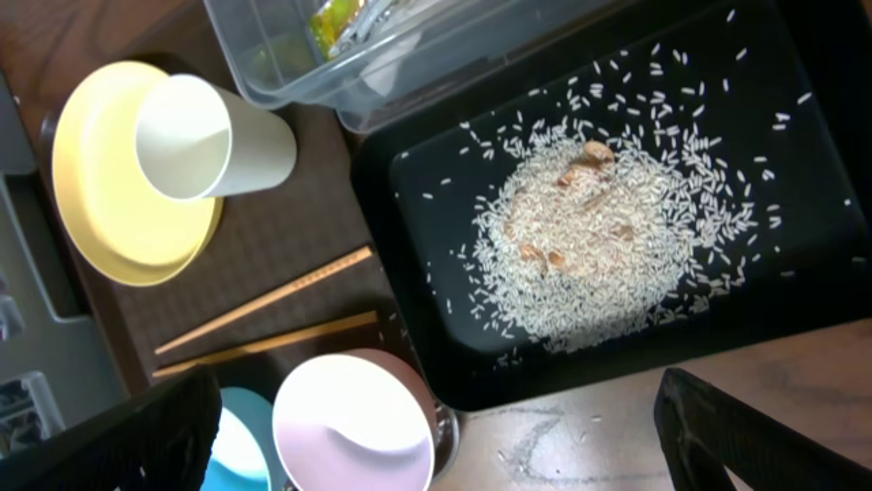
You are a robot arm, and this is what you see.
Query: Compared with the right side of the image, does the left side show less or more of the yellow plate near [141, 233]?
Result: More.
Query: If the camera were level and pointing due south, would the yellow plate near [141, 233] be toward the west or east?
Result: East.
